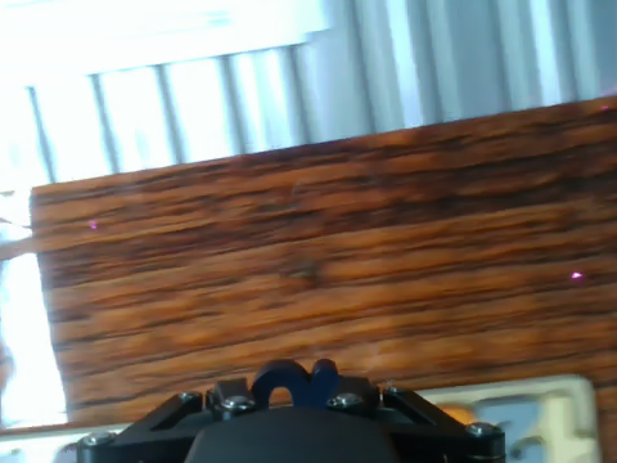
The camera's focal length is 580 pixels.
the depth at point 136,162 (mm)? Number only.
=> 353
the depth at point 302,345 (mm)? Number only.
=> 363
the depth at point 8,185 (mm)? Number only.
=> 358
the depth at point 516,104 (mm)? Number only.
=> 339
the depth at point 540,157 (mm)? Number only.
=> 342
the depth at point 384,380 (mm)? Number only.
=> 364
